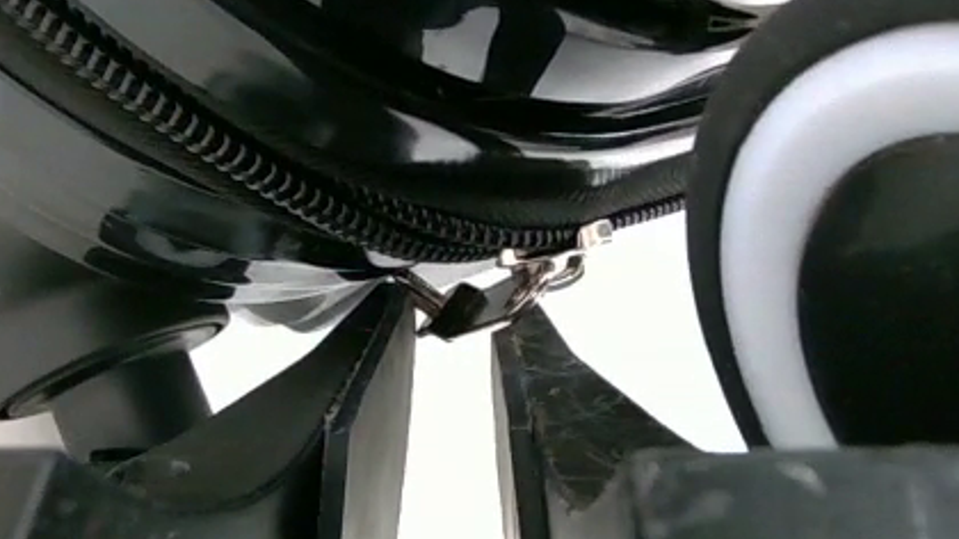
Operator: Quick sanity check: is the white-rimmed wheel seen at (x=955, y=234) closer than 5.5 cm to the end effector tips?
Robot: No
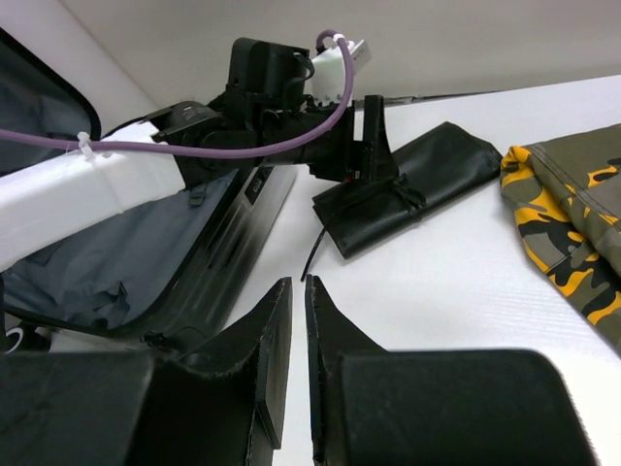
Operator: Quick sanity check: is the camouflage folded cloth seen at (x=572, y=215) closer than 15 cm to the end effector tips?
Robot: No
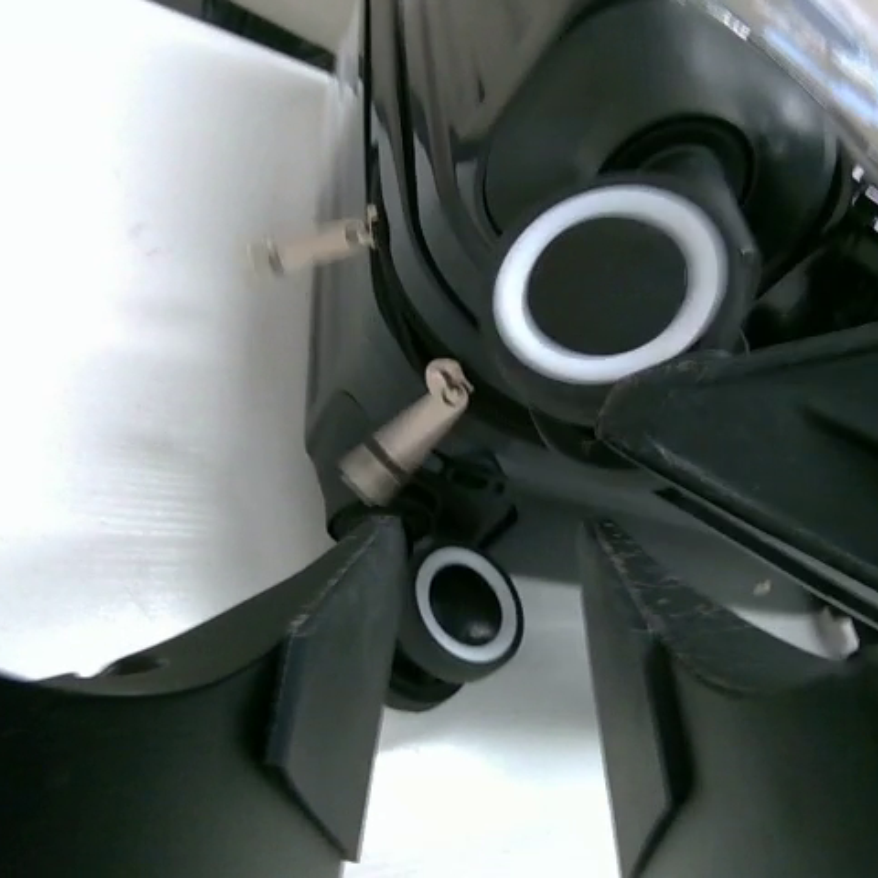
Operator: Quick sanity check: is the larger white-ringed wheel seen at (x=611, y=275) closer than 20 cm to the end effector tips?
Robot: Yes
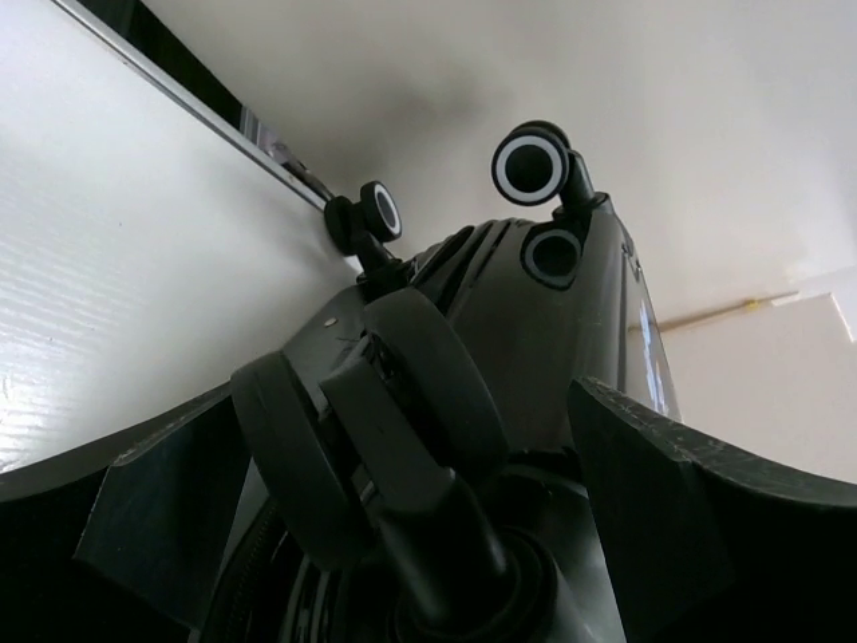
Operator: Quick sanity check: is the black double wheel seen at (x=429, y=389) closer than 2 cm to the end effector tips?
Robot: No
